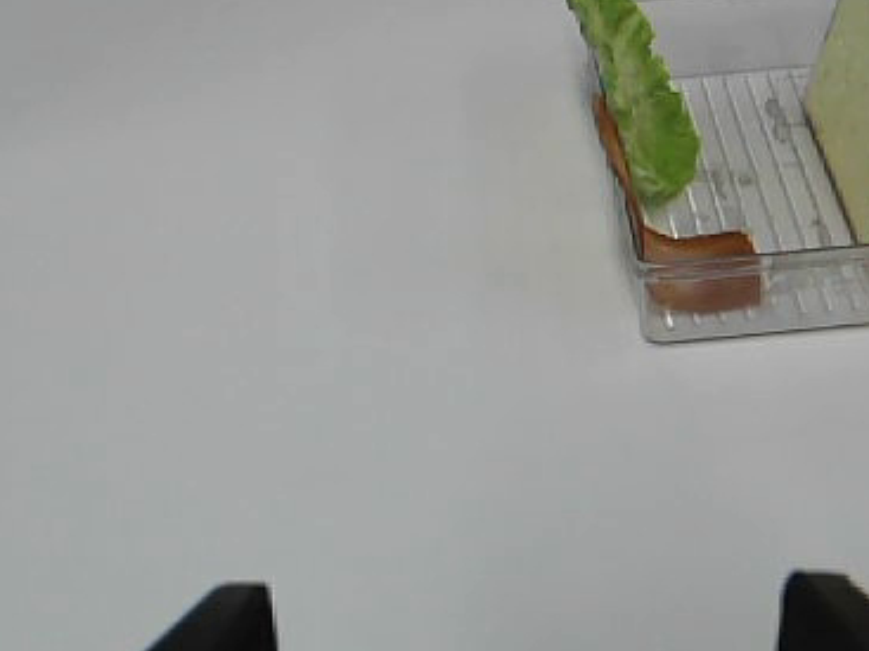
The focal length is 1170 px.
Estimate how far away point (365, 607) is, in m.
0.399
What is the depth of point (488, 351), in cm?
47.3
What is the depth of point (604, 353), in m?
0.470
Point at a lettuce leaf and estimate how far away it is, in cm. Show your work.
Pixel: (652, 114)
Endpoints: (601, 83), (661, 60)
Size in pixels = sqrt((661 - 601)**2 + (83 - 60)**2) = 64 px
Actual size ~ 2.6 cm
Depth = focal length * actual size / size in pixels = 1170 * 2.6 / 64 = 47.5 cm
